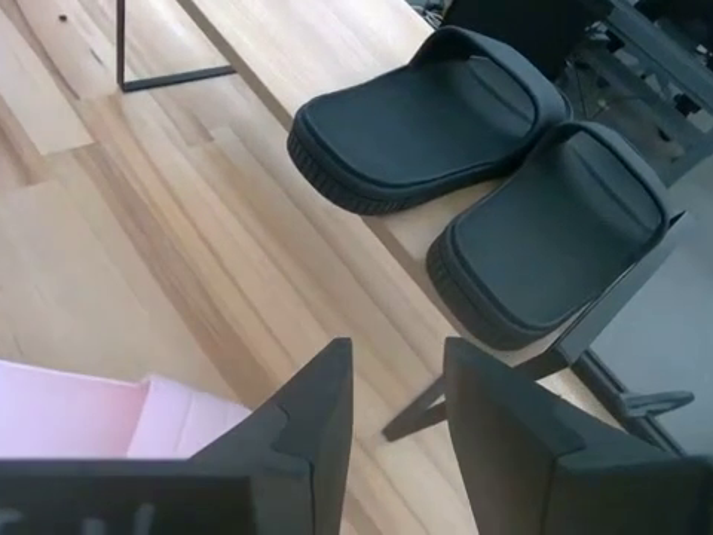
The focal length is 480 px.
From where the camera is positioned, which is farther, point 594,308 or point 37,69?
point 37,69

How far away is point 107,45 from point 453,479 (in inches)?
19.82

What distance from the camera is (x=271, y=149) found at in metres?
0.470

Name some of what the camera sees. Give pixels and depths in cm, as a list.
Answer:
- pink slide [51,416]: 28.5 cm

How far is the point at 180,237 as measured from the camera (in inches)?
15.07

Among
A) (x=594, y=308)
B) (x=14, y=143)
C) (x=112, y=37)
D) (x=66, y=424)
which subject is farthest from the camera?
(x=112, y=37)

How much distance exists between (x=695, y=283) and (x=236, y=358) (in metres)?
2.477

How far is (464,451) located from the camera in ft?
0.293

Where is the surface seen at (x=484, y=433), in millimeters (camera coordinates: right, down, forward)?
(21, 28, 79)

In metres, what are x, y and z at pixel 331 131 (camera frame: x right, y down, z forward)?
(-0.012, -0.068, 0.241)

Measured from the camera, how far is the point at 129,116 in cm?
43.1

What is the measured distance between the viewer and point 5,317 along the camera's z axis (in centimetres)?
30.6

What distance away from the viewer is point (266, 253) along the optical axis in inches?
15.88

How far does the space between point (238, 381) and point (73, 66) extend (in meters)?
0.334

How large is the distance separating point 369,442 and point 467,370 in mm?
283

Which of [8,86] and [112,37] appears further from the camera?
[112,37]

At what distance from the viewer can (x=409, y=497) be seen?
1.110ft

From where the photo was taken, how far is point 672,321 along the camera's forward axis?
1975 mm
